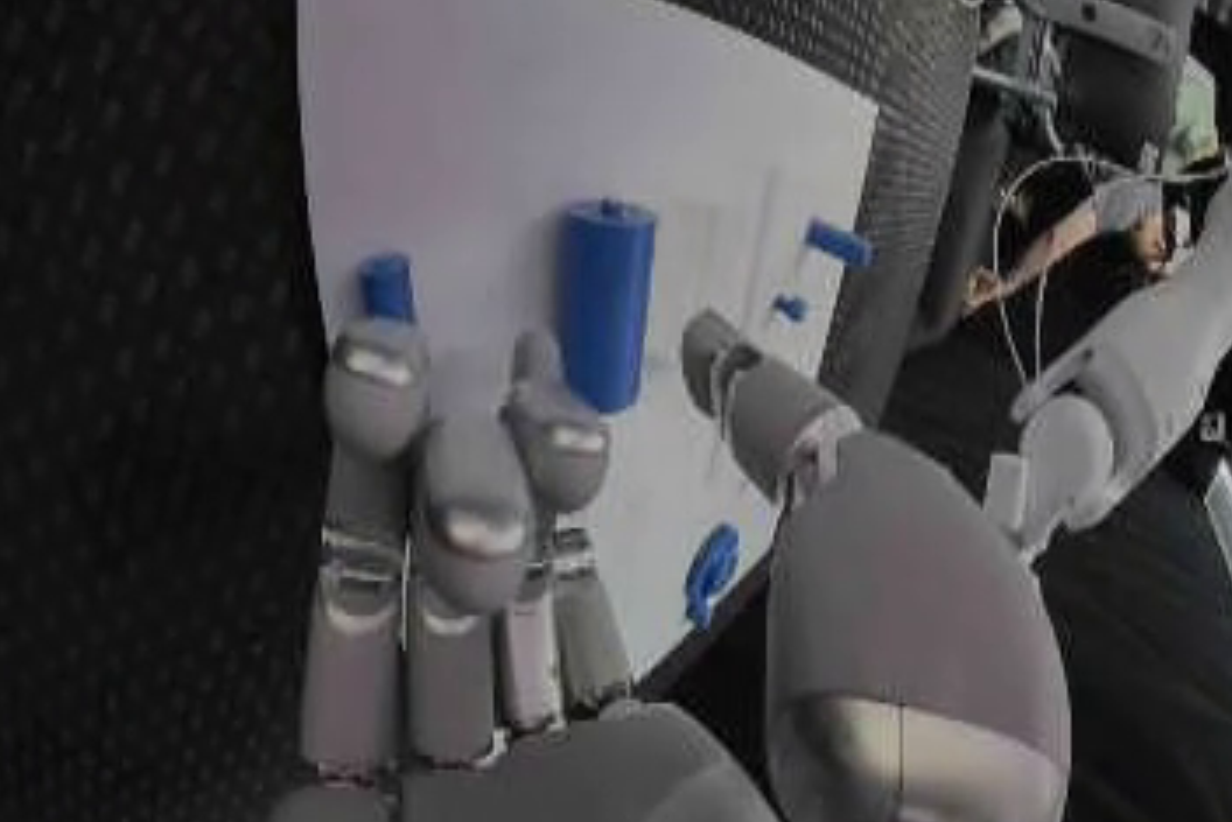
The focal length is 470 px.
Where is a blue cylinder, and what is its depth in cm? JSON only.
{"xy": [607, 295], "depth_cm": 15.0}
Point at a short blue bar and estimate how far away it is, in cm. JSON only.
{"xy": [390, 288], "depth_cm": 11.1}
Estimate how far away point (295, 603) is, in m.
0.141
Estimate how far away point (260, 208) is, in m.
0.094
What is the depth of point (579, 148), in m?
0.153
